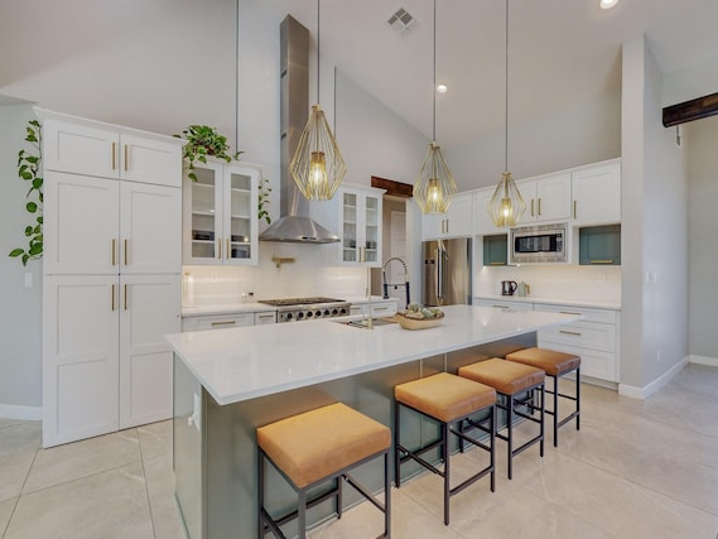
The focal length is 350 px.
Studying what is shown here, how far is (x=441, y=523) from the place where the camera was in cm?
184

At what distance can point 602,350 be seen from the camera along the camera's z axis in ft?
12.4

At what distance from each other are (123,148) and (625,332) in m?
5.08

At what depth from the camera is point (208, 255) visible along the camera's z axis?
370 centimetres

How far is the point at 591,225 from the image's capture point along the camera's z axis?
4.06 meters

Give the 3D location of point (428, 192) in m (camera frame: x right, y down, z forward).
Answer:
(0.55, -0.60, 2.71)

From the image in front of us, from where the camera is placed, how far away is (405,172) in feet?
19.1

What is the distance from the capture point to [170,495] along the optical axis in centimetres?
214

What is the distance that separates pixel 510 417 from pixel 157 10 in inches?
194

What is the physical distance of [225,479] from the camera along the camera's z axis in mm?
1529

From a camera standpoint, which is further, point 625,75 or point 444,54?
point 444,54

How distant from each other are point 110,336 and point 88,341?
0.14 m

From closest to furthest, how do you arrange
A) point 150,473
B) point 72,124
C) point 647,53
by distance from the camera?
point 150,473 < point 72,124 < point 647,53

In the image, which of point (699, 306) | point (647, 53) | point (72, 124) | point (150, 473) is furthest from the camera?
point (699, 306)

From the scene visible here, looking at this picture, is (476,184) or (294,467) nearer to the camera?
(294,467)

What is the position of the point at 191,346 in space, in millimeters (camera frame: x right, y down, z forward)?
(-870, 401, 1858)

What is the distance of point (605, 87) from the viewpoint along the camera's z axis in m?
4.11

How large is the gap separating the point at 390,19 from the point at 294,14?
4.21ft

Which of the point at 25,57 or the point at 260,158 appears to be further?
the point at 260,158

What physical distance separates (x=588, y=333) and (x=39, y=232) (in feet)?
17.6

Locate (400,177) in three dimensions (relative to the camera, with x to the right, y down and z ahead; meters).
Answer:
(0.70, -1.52, 5.74)

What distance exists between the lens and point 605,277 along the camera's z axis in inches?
168

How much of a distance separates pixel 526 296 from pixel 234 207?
411 centimetres
